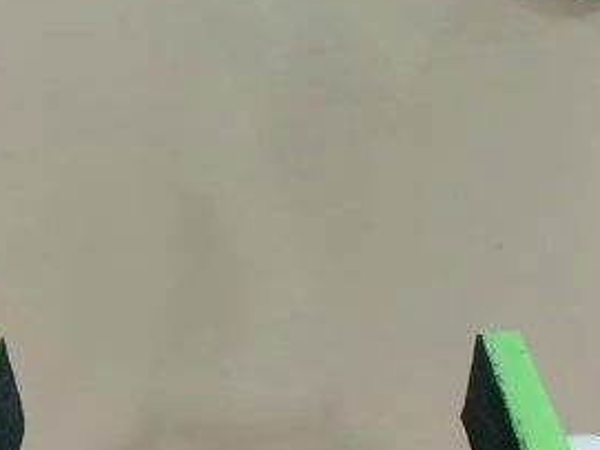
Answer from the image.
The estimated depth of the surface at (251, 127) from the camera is 20.3 inches.
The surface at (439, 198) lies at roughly 20.2 inches from the camera.
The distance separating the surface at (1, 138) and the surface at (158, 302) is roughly 5.9 inches.
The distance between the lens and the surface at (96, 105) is 20.0 inches.
